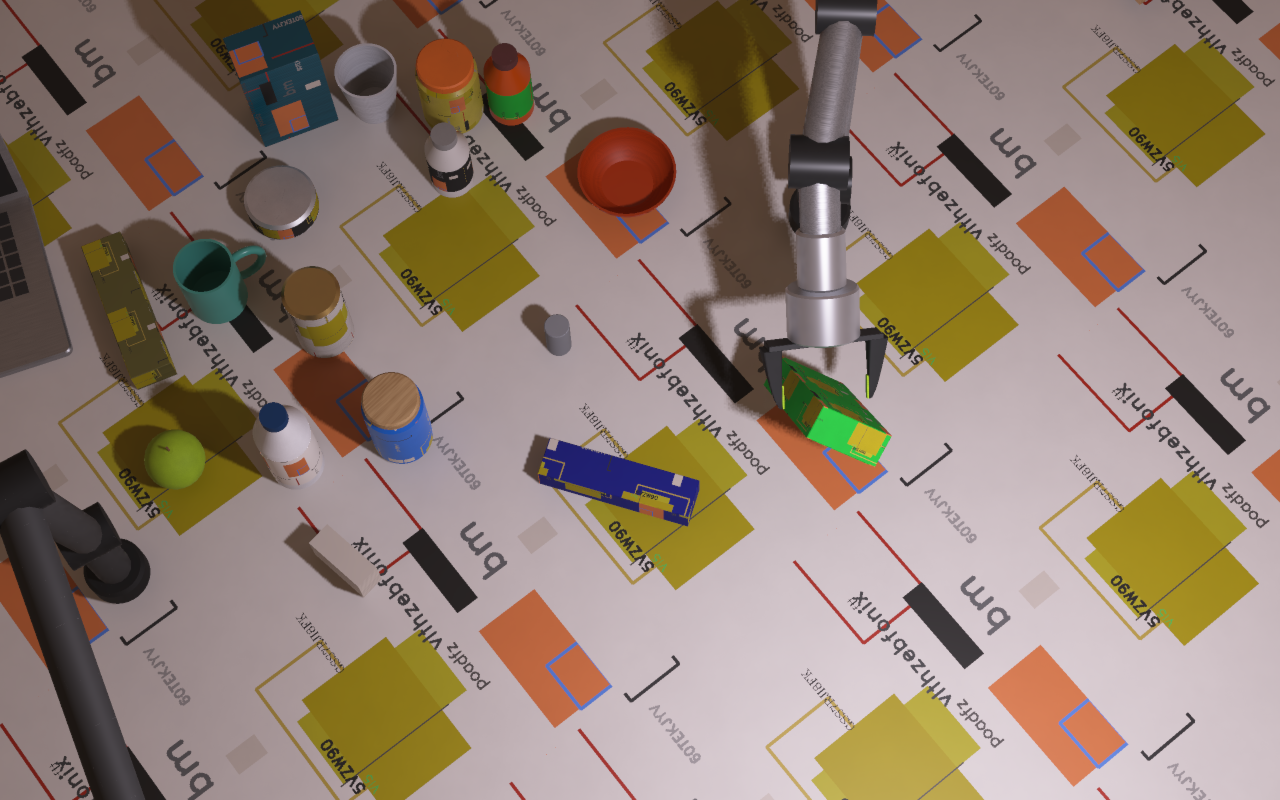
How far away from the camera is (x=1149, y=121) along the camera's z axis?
100.31 inches

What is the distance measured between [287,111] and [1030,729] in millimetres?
1113

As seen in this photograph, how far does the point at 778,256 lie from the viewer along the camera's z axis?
2.492 m

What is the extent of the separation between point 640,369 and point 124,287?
0.606 metres

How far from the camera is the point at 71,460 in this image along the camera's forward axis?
2.413 meters

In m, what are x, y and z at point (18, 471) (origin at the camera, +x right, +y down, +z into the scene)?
(-0.525, 0.060, 1.782)

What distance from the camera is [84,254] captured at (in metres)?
2.463

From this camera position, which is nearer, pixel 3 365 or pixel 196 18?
pixel 3 365

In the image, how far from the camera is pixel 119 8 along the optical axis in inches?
103.13

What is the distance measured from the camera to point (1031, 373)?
2.436 meters

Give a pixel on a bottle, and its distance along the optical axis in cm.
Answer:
(288, 446), 228.4 cm

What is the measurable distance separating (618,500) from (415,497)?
232 millimetres

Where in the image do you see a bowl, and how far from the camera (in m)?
[626,172], 2.528 m

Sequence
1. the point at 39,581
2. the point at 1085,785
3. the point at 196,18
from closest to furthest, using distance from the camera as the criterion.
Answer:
the point at 39,581 → the point at 1085,785 → the point at 196,18

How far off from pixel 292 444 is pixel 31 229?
0.478 m

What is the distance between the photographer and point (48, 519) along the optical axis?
1907 mm

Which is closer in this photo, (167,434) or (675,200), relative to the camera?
(167,434)

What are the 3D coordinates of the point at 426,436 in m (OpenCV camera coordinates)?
(-0.240, 0.041, 2.373)

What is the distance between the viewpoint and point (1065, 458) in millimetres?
2400
